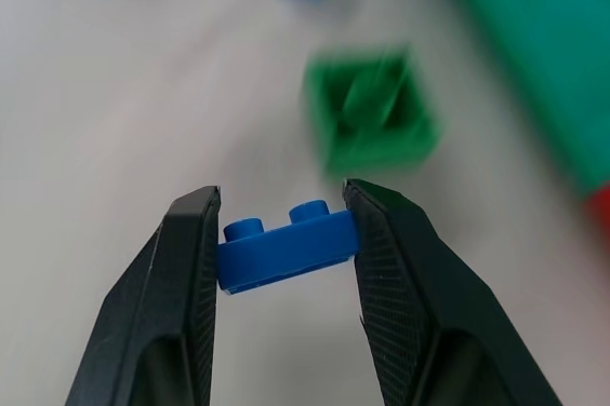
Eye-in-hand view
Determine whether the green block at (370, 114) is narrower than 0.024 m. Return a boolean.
False
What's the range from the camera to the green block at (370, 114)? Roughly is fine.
About 6 in from the camera.
